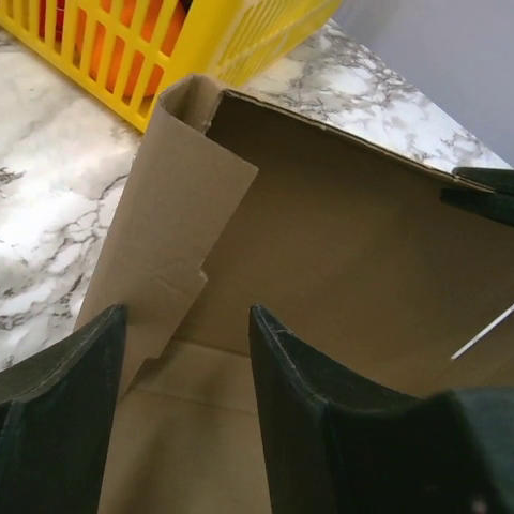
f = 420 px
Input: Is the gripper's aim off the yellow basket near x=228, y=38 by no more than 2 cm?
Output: no
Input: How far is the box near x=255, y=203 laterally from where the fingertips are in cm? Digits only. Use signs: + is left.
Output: -2.7
